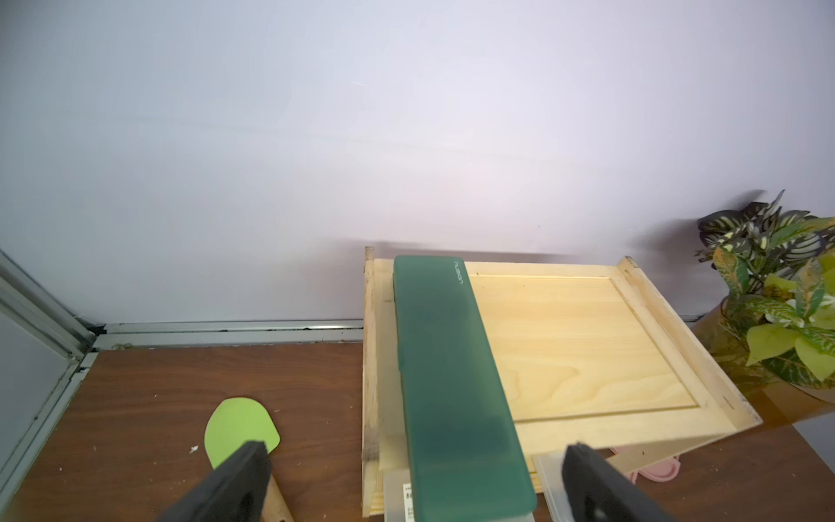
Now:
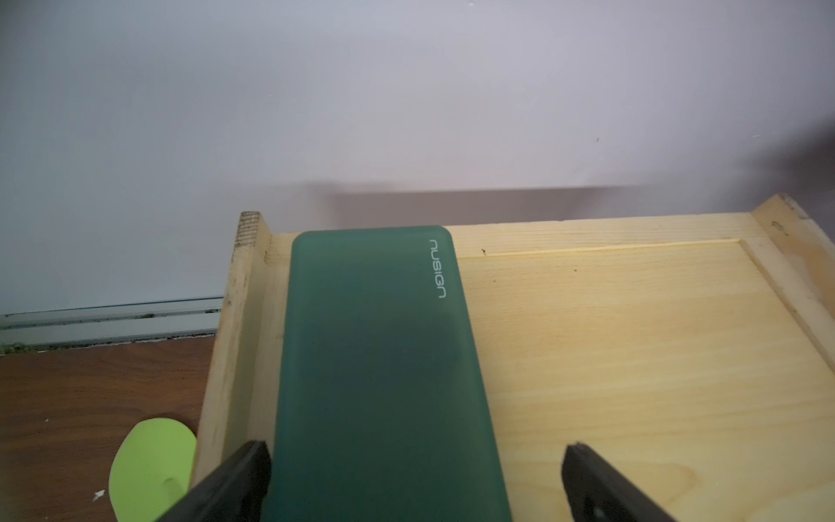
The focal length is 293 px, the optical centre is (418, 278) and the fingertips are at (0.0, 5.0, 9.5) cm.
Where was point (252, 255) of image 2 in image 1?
[373, 264]
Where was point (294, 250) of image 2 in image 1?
[395, 261]
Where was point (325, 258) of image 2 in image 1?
[409, 265]
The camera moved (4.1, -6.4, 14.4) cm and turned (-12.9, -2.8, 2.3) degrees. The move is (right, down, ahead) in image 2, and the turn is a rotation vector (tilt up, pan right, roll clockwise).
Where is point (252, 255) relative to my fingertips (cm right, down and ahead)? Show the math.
Same point in image 1: (373, 264)
Lens distortion: small
With the camera's turn undone = (373, 264) rotated by (12.9, 2.8, -2.3) degrees = (384, 198)
Disparity in x = 384 − 252 = 132 px
Pixels from centre = 384 − 418 = -34 px
Depth = (focal length × move right − pixels from centre × move ahead) ÷ disparity = (293 × 4.1 − (-34) × 14.4) ÷ 132 = (1201.3 − (-489.6)) ÷ 132 = 1690.9 ÷ 132 = 12.8 cm
Right of the camera = (x − centre x) × depth ÷ focal length = (252 − 418) × 12.8 ÷ 293 = -7.3 cm
Down from the camera = (y − centre y) × depth ÷ focal length = (255 − 278) × 12.8 ÷ 293 = -1.0 cm
Offset = (right, down, depth) − fingertips = (-7.3, -1.0, 12.8) − (0.0, 5.0, 9.5) = (-7.3, -6.0, 3.3) cm
Would the fingertips close on that exact spot? no
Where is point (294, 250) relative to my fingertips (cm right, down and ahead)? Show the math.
Same point in image 1: (395, 261)
Lens distortion: small
With the camera's turn undone = (395, 261) rotated by (12.9, 2.8, -2.3) degrees = (407, 194)
Disparity in x = 407 − 294 = 113 px
Pixels from centre = 407 − 418 = -11 px
Depth = (focal length × move right − pixels from centre × move ahead) ÷ disparity = (293 × 4.1 − (-11) × 14.4) ÷ 113 = (1201.3 − (-158.4)) ÷ 113 = 1359.7 ÷ 113 = 12.0 cm
Right of the camera = (x − centre x) × depth ÷ focal length = (294 − 418) × 12.0 ÷ 293 = -5.1 cm
Down from the camera = (y − centre y) × depth ÷ focal length = (250 − 278) × 12.0 ÷ 293 = -1.1 cm
Offset = (right, down, depth) − fingertips = (-5.1, -1.1, 12.0) − (0.0, 5.0, 9.5) = (-5.1, -6.1, 2.5) cm
Would the fingertips close on that exact spot? no
